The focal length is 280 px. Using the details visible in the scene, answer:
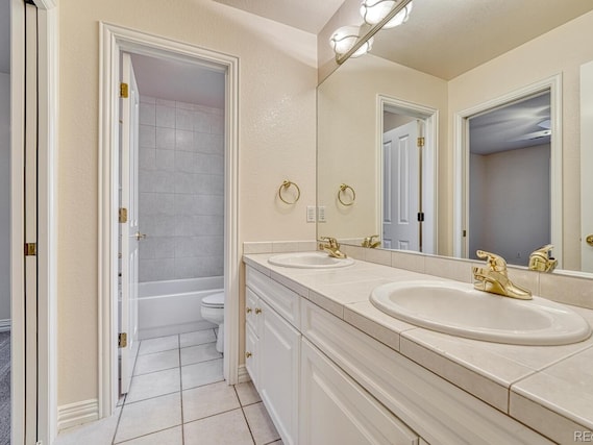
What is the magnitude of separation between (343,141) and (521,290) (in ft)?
4.29

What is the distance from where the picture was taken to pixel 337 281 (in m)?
1.05

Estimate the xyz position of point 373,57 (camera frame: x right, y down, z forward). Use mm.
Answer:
(437, -927, 1558)

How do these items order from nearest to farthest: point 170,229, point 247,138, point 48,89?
point 48,89 < point 247,138 < point 170,229

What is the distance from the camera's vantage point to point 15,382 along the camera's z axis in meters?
1.21

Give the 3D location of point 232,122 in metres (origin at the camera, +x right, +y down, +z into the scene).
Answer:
(-0.38, -0.61, 1.73)

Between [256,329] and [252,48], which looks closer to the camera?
[256,329]

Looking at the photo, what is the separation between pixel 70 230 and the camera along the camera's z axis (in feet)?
4.62

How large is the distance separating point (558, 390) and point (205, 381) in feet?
6.03

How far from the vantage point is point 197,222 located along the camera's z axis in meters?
3.23

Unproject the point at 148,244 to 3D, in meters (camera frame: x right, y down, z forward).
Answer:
(-1.56, 0.23, 3.02)

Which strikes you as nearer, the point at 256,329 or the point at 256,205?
the point at 256,329

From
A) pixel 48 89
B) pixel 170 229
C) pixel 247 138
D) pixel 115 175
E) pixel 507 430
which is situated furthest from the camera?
pixel 170 229

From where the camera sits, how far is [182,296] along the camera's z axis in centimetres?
259

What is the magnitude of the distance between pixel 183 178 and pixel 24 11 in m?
1.97

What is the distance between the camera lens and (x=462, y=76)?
1.08 m

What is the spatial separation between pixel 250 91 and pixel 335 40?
605mm

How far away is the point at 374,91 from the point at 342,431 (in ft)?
5.20

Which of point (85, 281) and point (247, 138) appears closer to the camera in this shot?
point (85, 281)

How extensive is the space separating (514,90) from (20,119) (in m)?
1.91

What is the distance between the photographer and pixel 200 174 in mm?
3231

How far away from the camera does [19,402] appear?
1.22 metres

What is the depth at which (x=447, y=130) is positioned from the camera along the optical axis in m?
1.15
